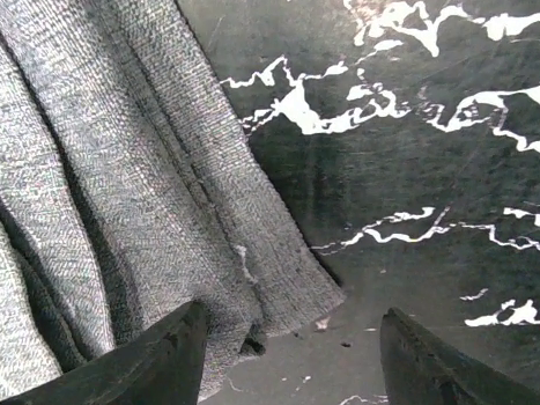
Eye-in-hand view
sideways alignment to the cloth at <50, 201> = Left: 61 mm
forward reach from the gripper tips to the cloth at <50, 201> = 10 mm
